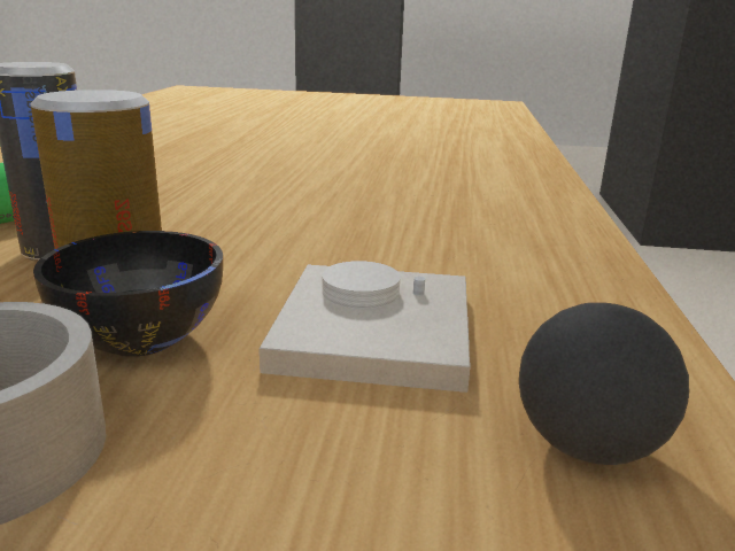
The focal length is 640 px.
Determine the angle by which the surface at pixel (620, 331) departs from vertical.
about 67 degrees
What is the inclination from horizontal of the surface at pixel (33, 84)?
about 90 degrees
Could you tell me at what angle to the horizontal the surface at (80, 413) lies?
about 90 degrees
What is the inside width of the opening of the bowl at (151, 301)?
about 8.7 cm
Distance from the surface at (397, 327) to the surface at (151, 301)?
about 12.9 cm
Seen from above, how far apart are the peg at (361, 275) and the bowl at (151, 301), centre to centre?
about 12.8 cm
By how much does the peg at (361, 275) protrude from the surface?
about 1.1 cm
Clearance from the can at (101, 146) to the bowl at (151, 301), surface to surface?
about 1.0 cm
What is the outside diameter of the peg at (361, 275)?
about 4.7 cm
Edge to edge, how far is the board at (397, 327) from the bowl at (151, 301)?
about 3.3 cm
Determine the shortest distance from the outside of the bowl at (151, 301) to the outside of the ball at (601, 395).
about 15.9 cm
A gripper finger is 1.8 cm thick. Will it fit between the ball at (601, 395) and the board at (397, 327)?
yep
